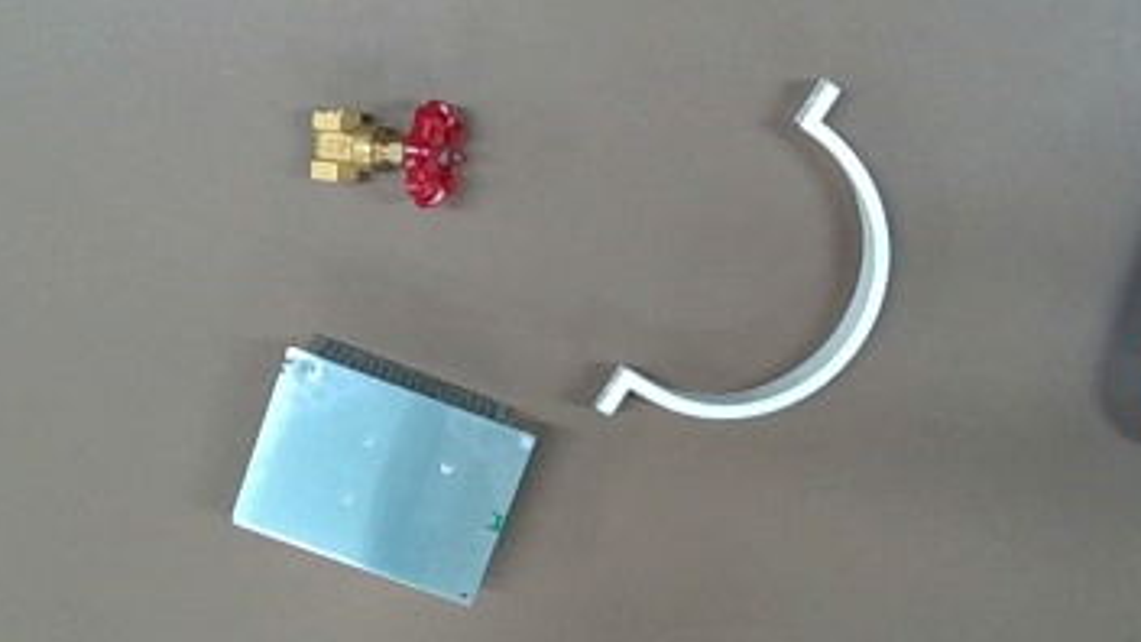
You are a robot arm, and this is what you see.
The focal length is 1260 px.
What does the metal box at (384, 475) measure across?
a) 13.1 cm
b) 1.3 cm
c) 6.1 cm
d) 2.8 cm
a

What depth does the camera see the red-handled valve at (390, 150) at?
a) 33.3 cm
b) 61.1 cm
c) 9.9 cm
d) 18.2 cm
b

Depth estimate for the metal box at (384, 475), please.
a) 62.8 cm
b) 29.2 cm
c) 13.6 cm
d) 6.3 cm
a

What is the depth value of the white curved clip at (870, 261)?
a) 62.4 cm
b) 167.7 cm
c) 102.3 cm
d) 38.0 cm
a

